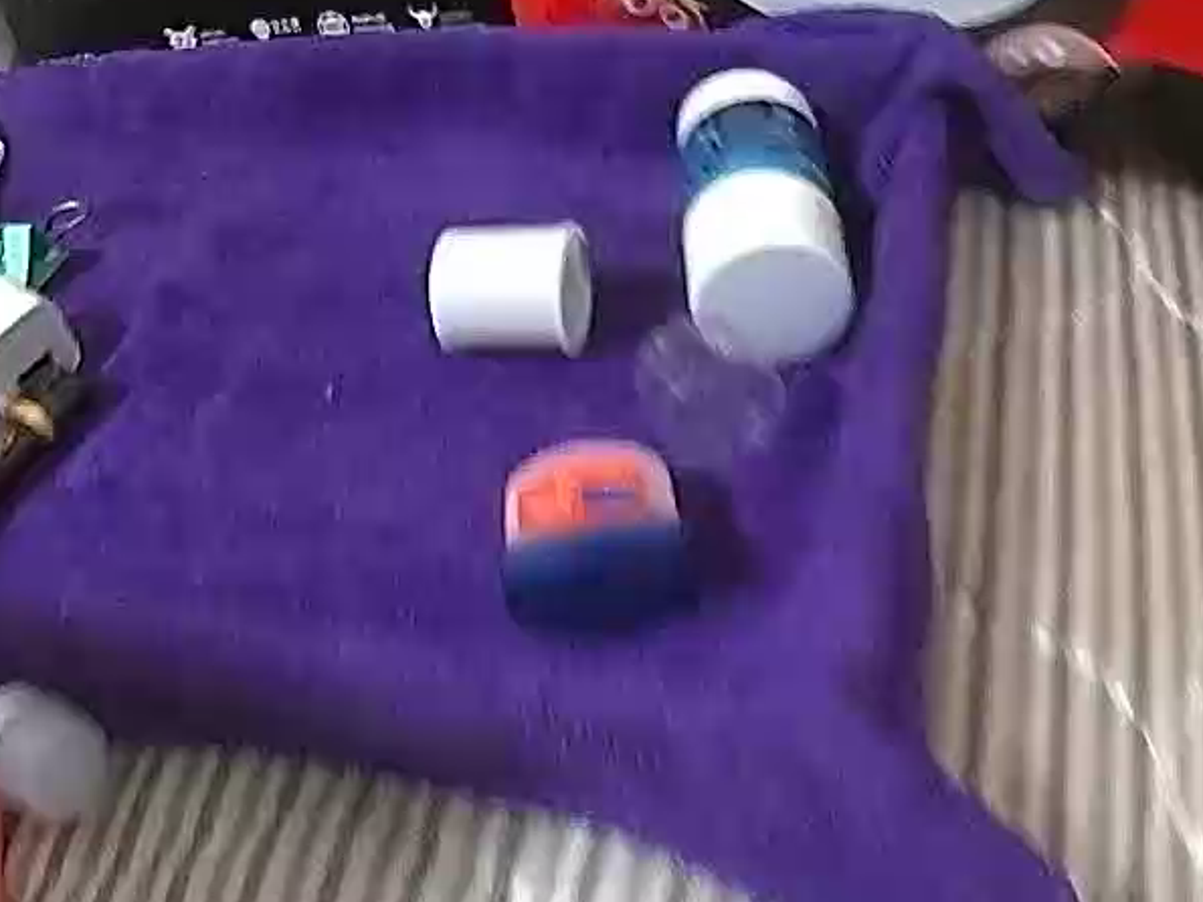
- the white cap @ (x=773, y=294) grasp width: 3 centimeters.
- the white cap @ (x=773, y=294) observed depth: 26 centimeters.
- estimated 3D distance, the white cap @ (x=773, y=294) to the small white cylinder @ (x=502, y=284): 6 centimeters.
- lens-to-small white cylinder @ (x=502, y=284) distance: 27 centimeters.
